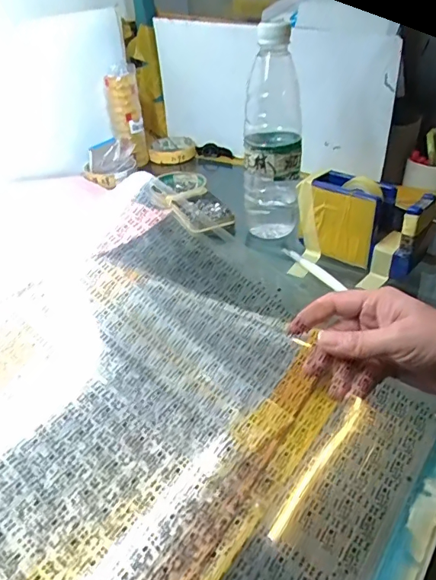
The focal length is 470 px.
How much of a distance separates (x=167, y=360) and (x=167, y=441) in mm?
62

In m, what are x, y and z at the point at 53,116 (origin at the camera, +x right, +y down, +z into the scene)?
(-0.355, -0.377, 1.006)

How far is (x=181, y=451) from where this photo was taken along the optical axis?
0.29 meters

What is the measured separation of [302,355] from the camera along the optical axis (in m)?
0.35

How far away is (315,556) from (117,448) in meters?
0.13

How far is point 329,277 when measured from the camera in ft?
1.58

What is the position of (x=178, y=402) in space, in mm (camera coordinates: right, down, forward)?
(-27, 76, 314)

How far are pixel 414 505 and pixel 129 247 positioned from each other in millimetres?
276

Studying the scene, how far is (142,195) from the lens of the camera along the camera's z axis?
1.306ft

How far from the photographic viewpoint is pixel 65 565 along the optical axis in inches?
9.18

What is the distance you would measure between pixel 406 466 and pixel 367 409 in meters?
0.04

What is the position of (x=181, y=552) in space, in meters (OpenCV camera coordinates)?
(-0.020, 0.140, 0.248)

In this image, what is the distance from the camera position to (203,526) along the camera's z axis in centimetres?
26.1

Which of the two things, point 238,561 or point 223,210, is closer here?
point 238,561

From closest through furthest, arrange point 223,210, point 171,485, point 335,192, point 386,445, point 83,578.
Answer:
point 83,578
point 171,485
point 386,445
point 335,192
point 223,210

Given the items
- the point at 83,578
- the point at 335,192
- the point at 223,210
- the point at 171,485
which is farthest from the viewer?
the point at 223,210

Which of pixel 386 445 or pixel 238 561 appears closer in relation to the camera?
pixel 238 561

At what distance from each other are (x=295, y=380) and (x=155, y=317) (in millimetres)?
114

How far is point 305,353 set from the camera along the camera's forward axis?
352mm

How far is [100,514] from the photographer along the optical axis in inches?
10.03

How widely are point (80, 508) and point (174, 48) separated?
2.429ft

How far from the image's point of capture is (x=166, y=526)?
0.26 metres

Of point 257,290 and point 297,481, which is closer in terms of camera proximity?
point 297,481
